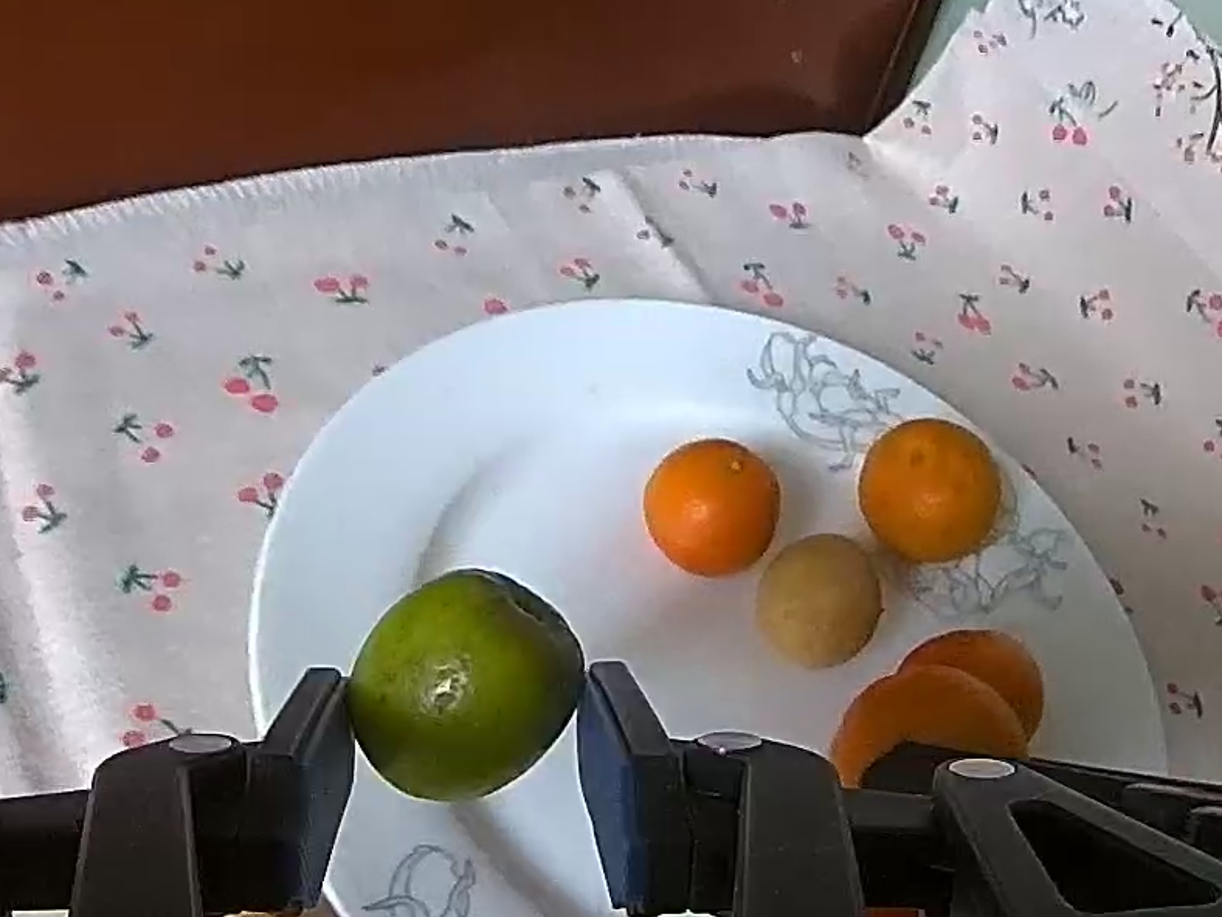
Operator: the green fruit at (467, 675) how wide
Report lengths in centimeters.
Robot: 3.0 cm
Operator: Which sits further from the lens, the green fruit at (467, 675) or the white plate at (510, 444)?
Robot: The white plate
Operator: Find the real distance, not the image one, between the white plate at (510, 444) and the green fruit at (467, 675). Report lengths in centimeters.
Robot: 12.7 cm
